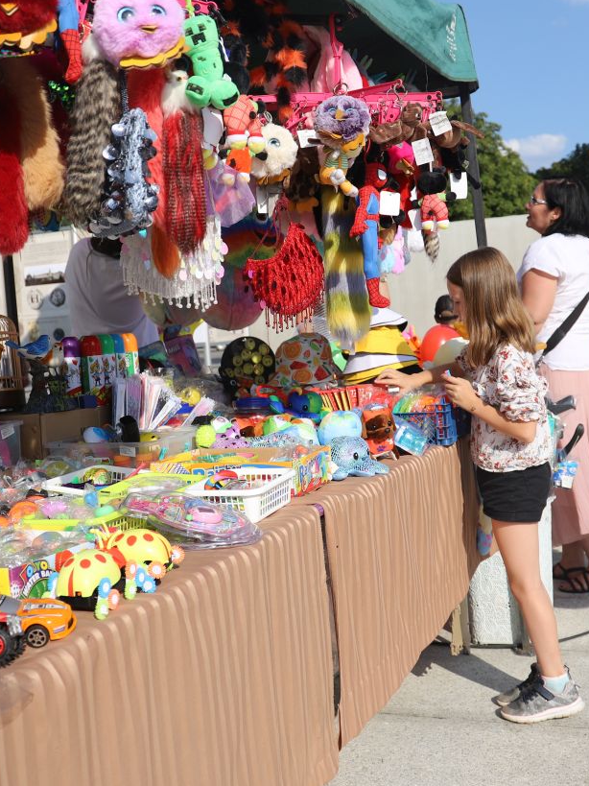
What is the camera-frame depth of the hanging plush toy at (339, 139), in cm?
351.4
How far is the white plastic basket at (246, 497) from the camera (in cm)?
235.7
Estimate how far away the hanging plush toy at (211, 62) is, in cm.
258.8
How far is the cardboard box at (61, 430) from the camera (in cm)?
331.8
